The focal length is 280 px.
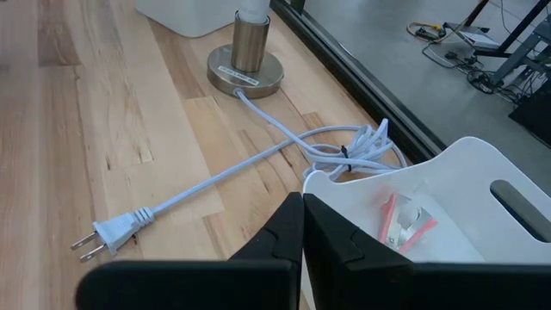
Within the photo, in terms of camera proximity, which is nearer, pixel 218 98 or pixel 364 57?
pixel 218 98

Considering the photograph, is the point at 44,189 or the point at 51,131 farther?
the point at 51,131

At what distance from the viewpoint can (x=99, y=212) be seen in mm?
219

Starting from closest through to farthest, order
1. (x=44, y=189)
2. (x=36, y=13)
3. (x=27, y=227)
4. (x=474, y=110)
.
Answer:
(x=27, y=227), (x=44, y=189), (x=36, y=13), (x=474, y=110)

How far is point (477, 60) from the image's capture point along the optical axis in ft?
8.725

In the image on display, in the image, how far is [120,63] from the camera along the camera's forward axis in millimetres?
338

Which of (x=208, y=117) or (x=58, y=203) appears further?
(x=208, y=117)

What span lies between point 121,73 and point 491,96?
9.485 feet

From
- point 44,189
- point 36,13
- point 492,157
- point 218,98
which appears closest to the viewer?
point 44,189

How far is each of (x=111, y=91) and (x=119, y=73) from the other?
0.033 meters

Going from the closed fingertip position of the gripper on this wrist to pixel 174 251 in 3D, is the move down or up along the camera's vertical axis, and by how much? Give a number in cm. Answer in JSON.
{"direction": "down", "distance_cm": 5.4}

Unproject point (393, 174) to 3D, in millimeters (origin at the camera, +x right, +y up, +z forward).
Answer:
(101, -15, 240)

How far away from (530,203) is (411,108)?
1.981 metres

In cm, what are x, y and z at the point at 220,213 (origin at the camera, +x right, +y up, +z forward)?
(-4.7, -4.8, 24.0)

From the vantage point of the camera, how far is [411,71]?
7.805 ft

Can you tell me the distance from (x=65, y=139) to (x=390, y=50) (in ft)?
9.103

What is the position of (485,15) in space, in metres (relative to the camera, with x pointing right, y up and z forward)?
(2.277, 1.541, 3.024)

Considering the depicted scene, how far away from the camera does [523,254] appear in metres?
0.234

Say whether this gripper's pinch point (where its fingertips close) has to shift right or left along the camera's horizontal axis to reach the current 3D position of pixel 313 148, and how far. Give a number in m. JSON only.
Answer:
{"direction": "right", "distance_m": 0.029}

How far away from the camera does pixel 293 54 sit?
43.1 cm

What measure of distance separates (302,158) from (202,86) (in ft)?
0.501

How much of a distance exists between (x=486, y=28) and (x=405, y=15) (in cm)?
83.3

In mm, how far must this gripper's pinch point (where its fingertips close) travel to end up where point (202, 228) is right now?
144

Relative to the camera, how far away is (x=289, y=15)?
0.489 m

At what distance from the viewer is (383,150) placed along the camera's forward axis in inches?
10.95

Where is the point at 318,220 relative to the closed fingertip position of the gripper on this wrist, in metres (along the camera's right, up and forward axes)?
(0.001, 0.001, -0.031)

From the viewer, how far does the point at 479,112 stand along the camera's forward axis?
7.096 ft
